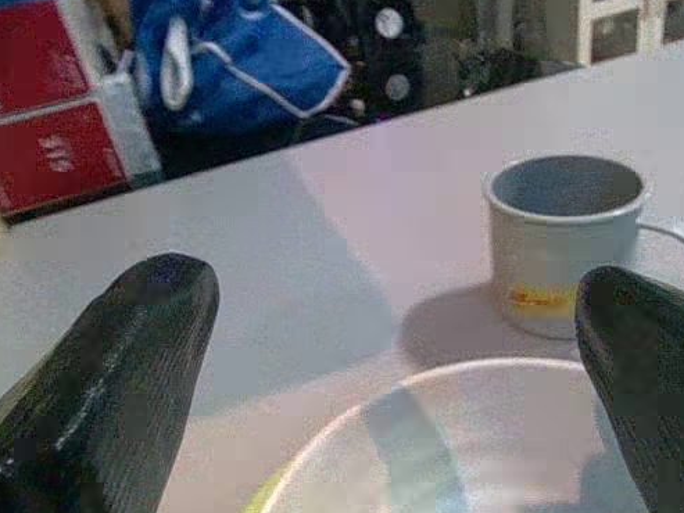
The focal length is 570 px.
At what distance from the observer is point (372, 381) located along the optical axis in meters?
0.299

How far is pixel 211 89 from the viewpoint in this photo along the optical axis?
68.4 cm

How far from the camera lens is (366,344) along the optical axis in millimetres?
327

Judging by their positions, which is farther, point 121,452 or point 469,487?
point 469,487

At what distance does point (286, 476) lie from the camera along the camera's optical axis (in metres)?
0.180

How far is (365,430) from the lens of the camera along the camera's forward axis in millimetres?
196

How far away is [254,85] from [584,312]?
664 millimetres

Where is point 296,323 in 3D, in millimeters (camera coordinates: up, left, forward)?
(-42, 28, 355)

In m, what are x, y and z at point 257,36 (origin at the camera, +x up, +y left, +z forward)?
(0.280, 0.108, 0.712)

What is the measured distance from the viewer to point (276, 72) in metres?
0.716

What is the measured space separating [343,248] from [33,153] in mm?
396

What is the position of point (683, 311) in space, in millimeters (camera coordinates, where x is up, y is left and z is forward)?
(-7, -46, 75)

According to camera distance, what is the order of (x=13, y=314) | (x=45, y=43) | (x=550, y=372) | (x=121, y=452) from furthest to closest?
(x=45, y=43) > (x=13, y=314) > (x=550, y=372) > (x=121, y=452)

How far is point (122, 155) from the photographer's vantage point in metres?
0.644

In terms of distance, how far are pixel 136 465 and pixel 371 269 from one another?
323mm

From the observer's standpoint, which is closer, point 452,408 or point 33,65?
point 452,408

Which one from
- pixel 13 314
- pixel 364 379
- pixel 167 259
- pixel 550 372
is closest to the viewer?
pixel 167 259

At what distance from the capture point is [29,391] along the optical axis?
0.206ft

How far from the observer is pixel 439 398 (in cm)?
20.0

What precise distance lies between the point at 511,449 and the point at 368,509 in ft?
0.178

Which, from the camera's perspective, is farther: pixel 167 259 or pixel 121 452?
pixel 167 259

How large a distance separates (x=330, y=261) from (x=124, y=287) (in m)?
0.331

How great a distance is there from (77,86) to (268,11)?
0.872 ft
